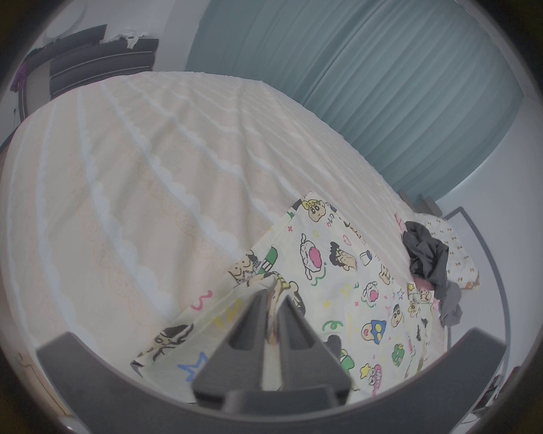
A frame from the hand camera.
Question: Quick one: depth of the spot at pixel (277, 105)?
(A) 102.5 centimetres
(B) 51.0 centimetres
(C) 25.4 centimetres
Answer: B

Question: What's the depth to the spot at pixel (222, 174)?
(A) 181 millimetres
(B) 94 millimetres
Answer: A

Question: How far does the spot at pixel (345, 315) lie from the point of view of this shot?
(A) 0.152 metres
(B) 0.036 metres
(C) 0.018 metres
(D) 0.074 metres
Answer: A

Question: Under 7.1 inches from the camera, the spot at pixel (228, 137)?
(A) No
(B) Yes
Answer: A

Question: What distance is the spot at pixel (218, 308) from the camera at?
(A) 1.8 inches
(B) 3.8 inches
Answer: B

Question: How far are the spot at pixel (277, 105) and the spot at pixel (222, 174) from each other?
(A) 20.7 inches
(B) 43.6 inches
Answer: A

